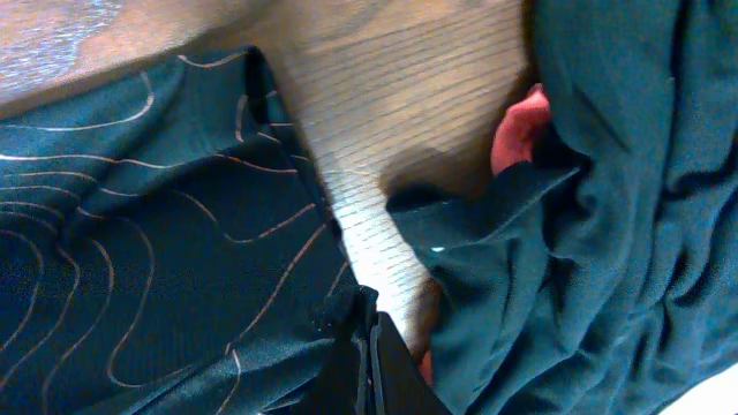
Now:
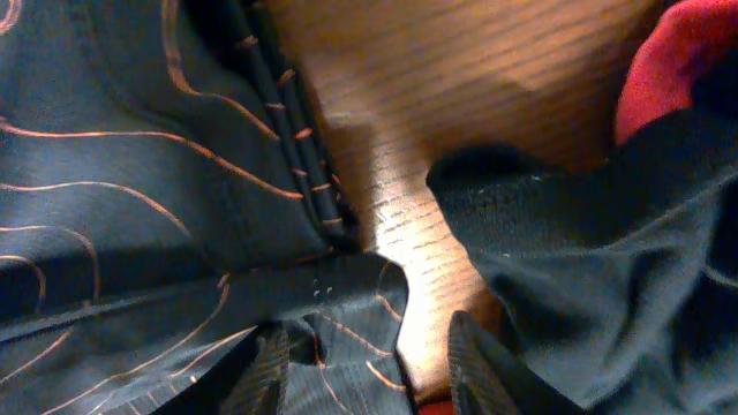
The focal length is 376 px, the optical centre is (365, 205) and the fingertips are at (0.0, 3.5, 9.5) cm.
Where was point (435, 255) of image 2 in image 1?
[395, 255]
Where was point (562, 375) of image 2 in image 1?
[477, 327]
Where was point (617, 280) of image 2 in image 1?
[499, 260]
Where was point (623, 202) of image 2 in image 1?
[491, 213]
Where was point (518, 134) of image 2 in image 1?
[438, 177]
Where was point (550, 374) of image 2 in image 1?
[470, 326]
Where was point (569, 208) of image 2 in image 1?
[464, 218]
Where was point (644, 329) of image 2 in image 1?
[519, 289]
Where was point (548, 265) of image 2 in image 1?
[461, 255]
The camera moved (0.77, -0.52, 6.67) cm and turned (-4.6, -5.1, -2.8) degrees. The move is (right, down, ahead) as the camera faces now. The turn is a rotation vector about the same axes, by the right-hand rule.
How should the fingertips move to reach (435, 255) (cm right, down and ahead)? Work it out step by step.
Match in image 1: (395, 255)
Lens distortion: small
With the camera's turn undone = (395, 255) rotated by (4.6, 5.1, 2.8) degrees = (427, 227)
Disparity in y = 227 − 255 = -28 px
Pixels from centre = 227 − 205 = 22 px
Depth = (focal length × move down − pixels from centre × move ahead) / disparity = (376 × (-0.52) − 22 × 6.67) / (-28) = (-195.52 − 146.74) / (-28) = -342.26 / (-28) = 12.2 cm
Right of the camera = (x − centre x) × depth / focal length = (435 − 365) × 12.2 / 376 = 2.3 cm
Down from the camera = (y − centre y) × depth / focal length = (255 − 205) × 12.2 / 376 = 1.6 cm
From the fingertips = (right, down, depth) − fingertips = (2.3, 1.6, 12.2) − (0.0, 3.5, 9.5) = (2.3, -1.9, 2.7) cm
Between the fingers? no
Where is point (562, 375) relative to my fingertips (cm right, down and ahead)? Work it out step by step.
Match in image 1: (477, 327)
Lens distortion: small
With the camera's turn undone = (477, 327) rotated by (4.6, 5.1, 2.8) degrees = (506, 304)
Disparity in y = 304 − 375 = -71 px
Pixels from centre = 304 − 205 = 99 px
Depth = (focal length × move down − pixels from centre × move ahead) / disparity = (376 × (-0.52) − 99 × 6.67) / (-71) = (-195.52 − 660.33) / (-71) = -855.85 / (-71) = 12.1 cm
Right of the camera = (x − centre x) × depth / focal length = (562 − 365) × 12.1 / 376 = 6.3 cm
Down from the camera = (y − centre y) × depth / focal length = (375 − 205) × 12.1 / 376 = 5.5 cm
From the fingertips = (right, down, depth) − fingertips = (6.3, 5.5, 12.1) − (0.0, 3.5, 9.5) = (6.3, 2.0, 2.6) cm
Between the fingers? no
